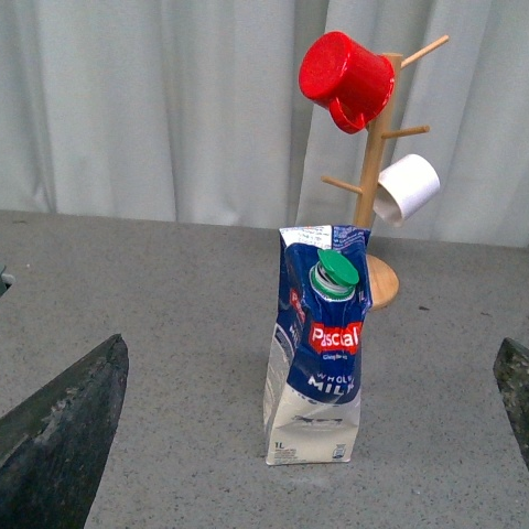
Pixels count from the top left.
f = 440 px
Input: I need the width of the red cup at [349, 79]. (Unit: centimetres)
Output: Close to 9.1 centimetres.
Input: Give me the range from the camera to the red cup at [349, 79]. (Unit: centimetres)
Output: Estimated at 40.5 centimetres.
